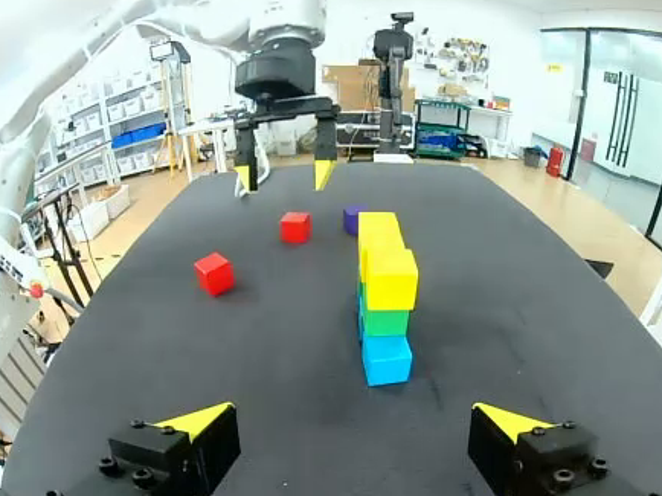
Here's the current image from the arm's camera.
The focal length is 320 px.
1. Suppose the lens faces north horizontally: is the red cube seen at (214,272) more to the west or east of the image centre?
west
2. Scanning the picture right to left like Arabic text, which would you reach first, the red cube seen at (214,272) or the yellow cube seen at (391,280)?
the yellow cube
3. Towing the red cube seen at (214,272) and the yellow cube seen at (391,280) away from the lens together, is the yellow cube seen at (391,280) the trailing one?
yes
4. If a loop walks image rows from top to bottom, which of the blue cube seen at (388,356) or the yellow cube seen at (391,280) does it hit last?
the blue cube
